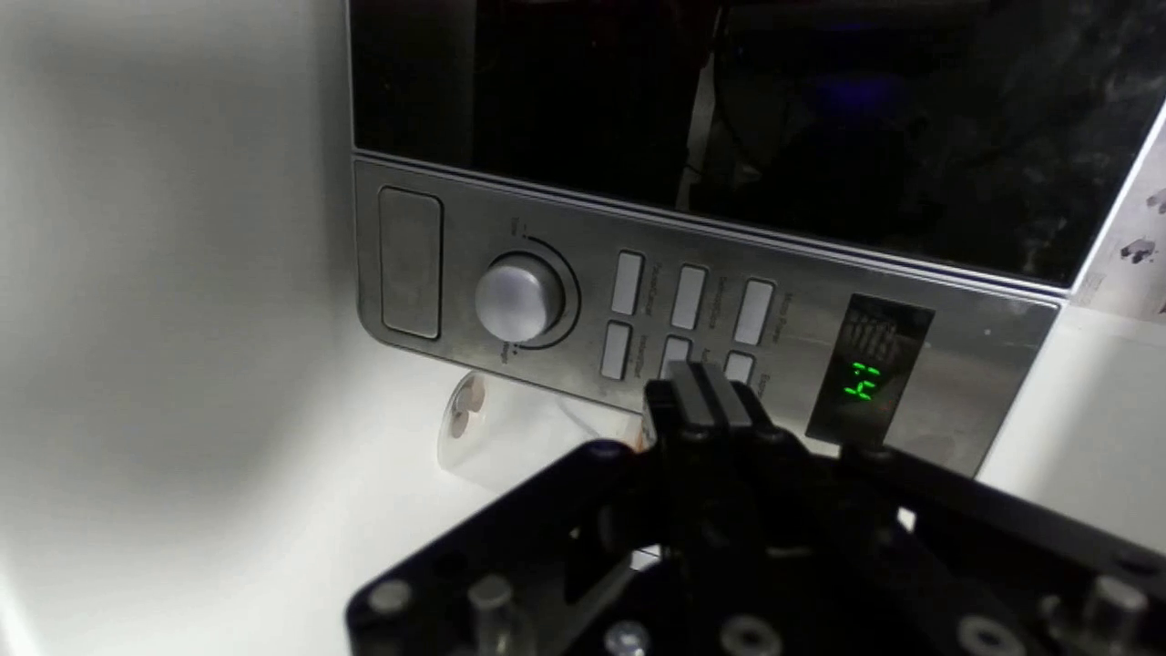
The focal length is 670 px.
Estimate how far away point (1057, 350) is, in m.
0.668
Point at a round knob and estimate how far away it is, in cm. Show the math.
Location: (519, 296)
Edge pixels: (487, 330), (550, 267)
Size in the image = √((550 - 487)² + (330 - 267)²) = 89 px
Real size ≈ 3.3 cm
Depth = focal length · real size / size in the image = 670 · 3.3 / 89 = 24.8 cm
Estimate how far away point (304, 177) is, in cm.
24.7
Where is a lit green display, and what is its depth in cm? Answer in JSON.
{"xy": [862, 379], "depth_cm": 21.4}
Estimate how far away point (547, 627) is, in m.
0.104
